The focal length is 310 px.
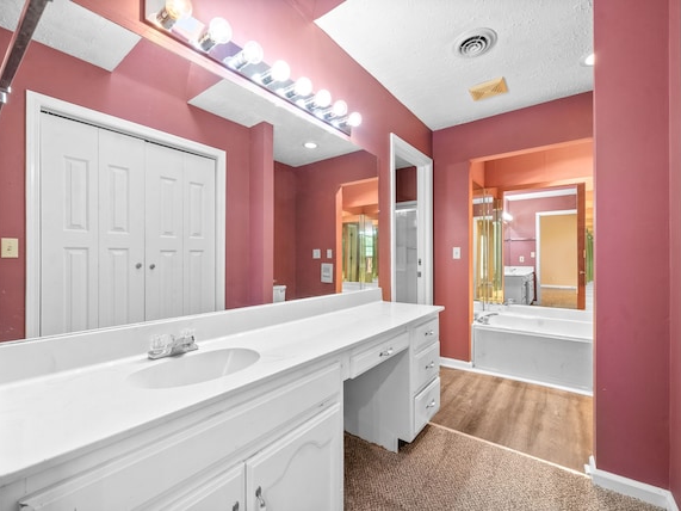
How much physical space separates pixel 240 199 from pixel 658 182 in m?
1.78

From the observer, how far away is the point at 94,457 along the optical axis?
56cm

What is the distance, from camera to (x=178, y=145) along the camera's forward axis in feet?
3.74

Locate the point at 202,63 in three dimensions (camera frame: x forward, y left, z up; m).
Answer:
(1.23, 0.55, 0.75)

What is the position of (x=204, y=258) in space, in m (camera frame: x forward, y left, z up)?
(1.22, 0.53, -0.01)

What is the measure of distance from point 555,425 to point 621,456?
0.61 metres

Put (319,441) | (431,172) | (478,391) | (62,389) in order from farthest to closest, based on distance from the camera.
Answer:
(431,172) > (478,391) > (319,441) > (62,389)

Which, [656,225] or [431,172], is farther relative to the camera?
[431,172]

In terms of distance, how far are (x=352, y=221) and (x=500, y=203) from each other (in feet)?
7.73

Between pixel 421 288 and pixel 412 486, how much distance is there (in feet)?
5.97

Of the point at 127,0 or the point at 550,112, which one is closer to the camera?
the point at 127,0

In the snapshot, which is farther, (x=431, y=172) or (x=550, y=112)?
(x=431, y=172)

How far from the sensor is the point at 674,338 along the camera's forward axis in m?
1.24

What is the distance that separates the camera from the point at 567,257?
141 inches

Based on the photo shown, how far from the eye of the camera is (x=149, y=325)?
106 centimetres

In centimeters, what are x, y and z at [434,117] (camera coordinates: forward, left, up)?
(289, -87, 127)

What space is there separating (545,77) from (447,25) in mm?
1002

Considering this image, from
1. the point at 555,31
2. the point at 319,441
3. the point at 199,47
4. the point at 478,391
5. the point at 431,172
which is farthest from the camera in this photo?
the point at 431,172

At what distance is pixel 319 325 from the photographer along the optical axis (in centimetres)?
152

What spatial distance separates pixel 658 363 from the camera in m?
1.34

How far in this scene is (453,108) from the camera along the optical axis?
2.71 metres

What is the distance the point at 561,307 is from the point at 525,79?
2449 millimetres

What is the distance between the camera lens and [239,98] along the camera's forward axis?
4.46 feet
